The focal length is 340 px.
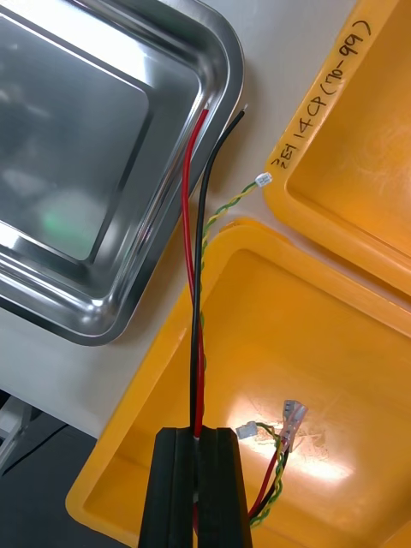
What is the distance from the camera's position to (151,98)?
24.3 cm

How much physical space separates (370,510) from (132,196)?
1.291ft

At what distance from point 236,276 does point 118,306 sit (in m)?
0.100

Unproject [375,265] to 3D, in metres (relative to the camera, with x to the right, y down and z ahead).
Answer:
(0.105, -0.005, 0.200)

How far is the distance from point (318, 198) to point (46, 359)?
28.8 cm

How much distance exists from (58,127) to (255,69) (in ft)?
0.496

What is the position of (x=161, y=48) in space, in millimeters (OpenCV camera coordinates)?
(-25, -156, 231)

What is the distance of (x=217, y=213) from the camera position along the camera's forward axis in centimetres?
25.2

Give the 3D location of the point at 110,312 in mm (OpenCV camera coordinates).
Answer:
(-75, 32, 286)

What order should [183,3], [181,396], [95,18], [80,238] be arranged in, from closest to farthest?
[183,3]
[95,18]
[80,238]
[181,396]

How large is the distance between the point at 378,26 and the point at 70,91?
0.201m

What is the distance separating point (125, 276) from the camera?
28.4 centimetres

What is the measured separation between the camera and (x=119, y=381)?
0.329m

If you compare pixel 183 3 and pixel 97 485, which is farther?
pixel 97 485

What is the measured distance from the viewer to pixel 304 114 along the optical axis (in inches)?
6.95

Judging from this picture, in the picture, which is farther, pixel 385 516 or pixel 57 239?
pixel 385 516

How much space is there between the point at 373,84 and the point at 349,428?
0.290m

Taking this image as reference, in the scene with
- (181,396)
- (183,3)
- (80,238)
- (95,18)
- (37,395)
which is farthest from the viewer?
(37,395)

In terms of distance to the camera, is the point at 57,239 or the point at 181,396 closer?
the point at 57,239

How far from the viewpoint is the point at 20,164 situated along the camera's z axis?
10.58 inches

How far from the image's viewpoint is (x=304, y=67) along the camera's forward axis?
0.749 feet

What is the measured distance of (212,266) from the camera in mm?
210

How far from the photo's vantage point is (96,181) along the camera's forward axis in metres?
0.267
